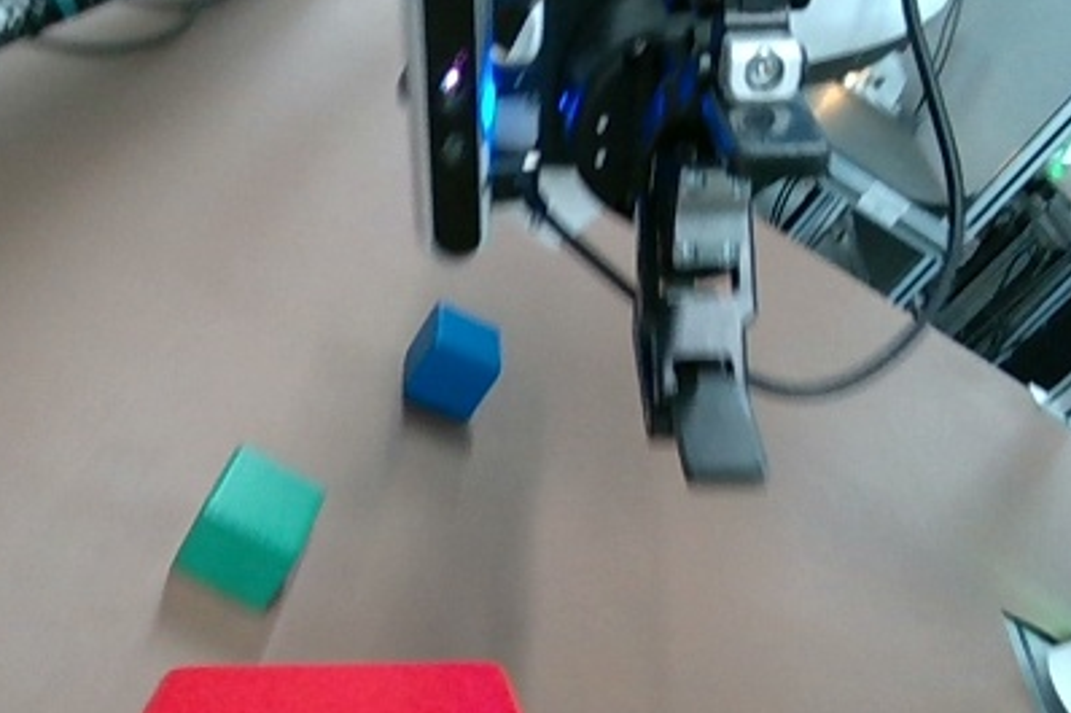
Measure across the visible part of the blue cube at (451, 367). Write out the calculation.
Actual size ~ 7.1 cm
Endpoints: (428, 414), (476, 318)
Size in pixels = sqrt((476 - 428)**2 + (414 - 318)**2) = 107 px
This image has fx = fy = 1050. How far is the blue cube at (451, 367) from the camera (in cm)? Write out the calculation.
Depth = focal length * actual size / size in pixels = 1050 * 7.1 / 107 = 69.7 cm
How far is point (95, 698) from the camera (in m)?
0.438
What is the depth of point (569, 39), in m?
0.384
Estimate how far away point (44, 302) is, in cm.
59.6
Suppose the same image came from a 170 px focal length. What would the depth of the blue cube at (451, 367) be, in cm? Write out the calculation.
Depth = focal length * actual size / size in pixels = 170 * 7.1 / 107 = 11.3 cm
